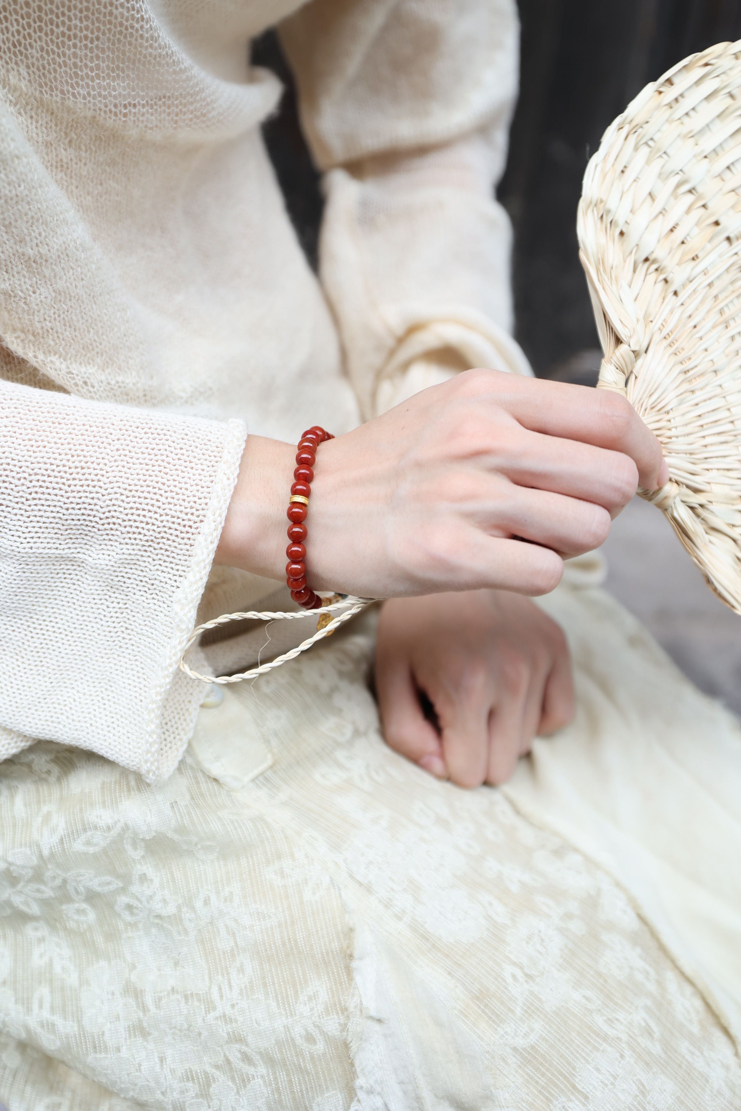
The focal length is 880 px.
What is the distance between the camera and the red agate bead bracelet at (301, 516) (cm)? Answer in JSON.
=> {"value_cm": 31.7}
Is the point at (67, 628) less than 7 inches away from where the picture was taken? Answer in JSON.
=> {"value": false}
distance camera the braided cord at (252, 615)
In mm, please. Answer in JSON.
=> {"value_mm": 328}
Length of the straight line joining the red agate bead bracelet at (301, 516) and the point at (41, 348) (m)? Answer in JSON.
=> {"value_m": 0.126}
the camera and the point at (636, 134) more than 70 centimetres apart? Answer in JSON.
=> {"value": false}
